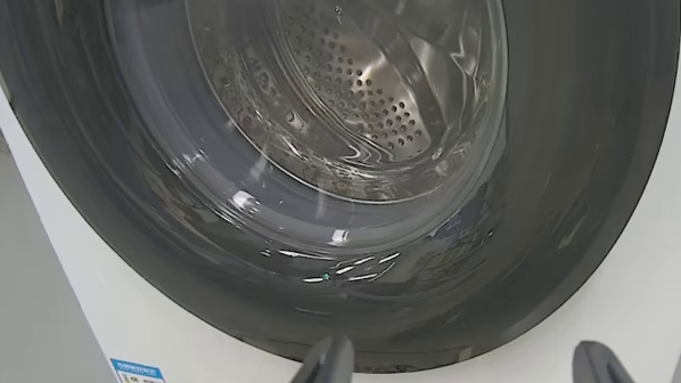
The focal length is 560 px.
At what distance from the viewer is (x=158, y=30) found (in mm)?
461

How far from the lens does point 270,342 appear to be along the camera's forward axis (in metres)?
0.49

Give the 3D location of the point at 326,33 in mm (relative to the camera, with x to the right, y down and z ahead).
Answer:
(-9, -117, 451)

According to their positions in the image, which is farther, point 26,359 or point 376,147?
point 26,359

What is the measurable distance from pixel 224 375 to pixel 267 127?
0.26 metres

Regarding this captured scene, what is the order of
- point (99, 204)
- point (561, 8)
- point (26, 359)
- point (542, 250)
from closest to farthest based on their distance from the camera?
point (561, 8) < point (542, 250) < point (99, 204) < point (26, 359)

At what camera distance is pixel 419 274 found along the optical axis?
40.8cm

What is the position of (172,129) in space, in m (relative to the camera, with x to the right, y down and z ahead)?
(-0.128, -0.046, 0.478)

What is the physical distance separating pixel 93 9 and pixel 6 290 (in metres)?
0.78

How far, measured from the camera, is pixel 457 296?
0.39 m

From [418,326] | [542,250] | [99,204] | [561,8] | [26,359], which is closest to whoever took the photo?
[561,8]

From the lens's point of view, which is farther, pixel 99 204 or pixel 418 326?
pixel 99 204

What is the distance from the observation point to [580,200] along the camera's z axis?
32.1cm

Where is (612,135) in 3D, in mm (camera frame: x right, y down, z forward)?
(148, -32, 297)

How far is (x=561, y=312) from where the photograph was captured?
40.7cm

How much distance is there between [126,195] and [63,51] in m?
0.11

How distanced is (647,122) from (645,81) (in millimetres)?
23

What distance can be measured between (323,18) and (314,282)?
19.8 cm

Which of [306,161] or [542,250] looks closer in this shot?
[542,250]

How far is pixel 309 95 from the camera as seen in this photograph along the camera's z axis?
478 millimetres

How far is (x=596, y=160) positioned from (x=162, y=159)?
0.33 metres

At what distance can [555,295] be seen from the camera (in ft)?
1.15

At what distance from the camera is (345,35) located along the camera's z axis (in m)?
0.45
